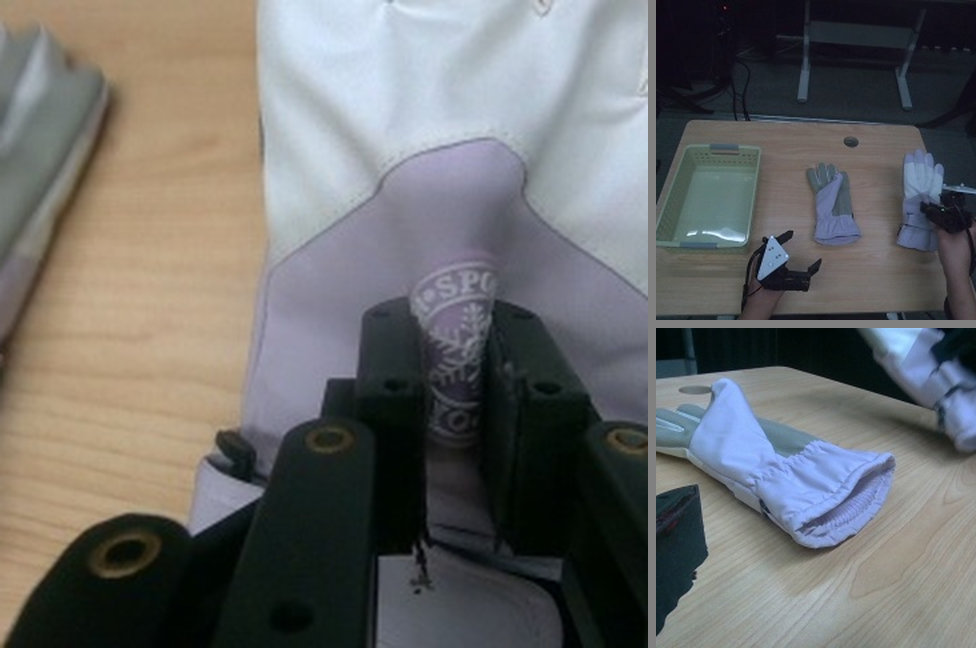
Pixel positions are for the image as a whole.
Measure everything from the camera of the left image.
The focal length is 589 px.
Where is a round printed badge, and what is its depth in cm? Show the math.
Location: (454, 335)
Edge pixels: (453, 265), (453, 447)
Apparent size = 447 − 265 = 182 px
Actual size ≈ 2.9 cm
Depth = focal length × actual size ÷ apparent size = 589 × 2.9 ÷ 182 = 9.4 cm
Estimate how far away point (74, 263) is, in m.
0.24
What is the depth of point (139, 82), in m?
0.28
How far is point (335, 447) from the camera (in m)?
0.07
